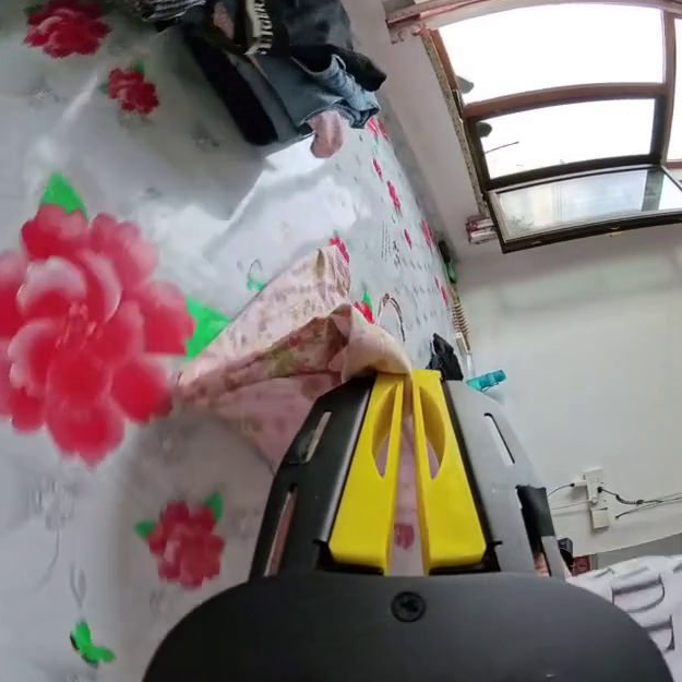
Figure out whether the surface at <512, 635> or the surface at <172, 224> is nearer the camera. Answer in a sentence. Answer: The surface at <512, 635> is nearer.
How much distance separates the camera from the surface at <572, 333>? Use centimeters. Roughly is fine. Tell me briefly. Answer: Approximately 146 centimeters.
Is the surface at <594, 330> at less than 240 centimeters from the camera? Answer yes or no. Answer: yes
Figure out whether the surface at <378, 549> or the surface at <558, 175> is nearer the camera. Answer in a sentence. Answer: The surface at <378, 549> is nearer.
I'd like the distance from the camera to the surface at <552, 459>. Use centimeters. Roughly is fine. Tell me briefly. Answer: Around 124 centimeters.
